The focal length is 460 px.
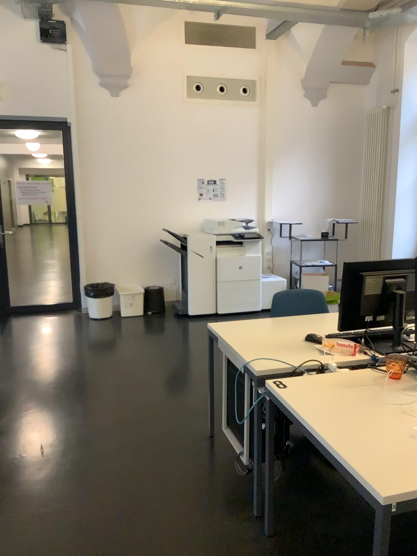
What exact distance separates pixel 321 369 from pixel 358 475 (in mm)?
801

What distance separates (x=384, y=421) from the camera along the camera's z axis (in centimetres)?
161

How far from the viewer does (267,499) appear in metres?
2.13

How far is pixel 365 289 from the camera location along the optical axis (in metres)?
2.32

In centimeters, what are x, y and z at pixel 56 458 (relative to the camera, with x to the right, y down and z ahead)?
(-87, 108, 268)

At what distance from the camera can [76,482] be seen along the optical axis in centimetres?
246

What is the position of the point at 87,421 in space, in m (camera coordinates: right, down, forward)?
(-0.81, 1.00, 3.11)

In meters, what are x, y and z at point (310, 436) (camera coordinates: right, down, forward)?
(0.35, 0.56, 1.58)

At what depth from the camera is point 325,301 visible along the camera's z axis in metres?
3.28

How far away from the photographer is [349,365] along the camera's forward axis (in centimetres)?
211

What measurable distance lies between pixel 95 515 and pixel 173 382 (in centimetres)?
157

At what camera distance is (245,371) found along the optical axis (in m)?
2.23

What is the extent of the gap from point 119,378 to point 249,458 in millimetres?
1773

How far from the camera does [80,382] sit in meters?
3.74

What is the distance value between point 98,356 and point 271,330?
2199 mm

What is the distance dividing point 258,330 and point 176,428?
0.91 meters

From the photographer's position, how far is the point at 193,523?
7.10 ft

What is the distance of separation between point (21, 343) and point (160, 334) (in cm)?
140
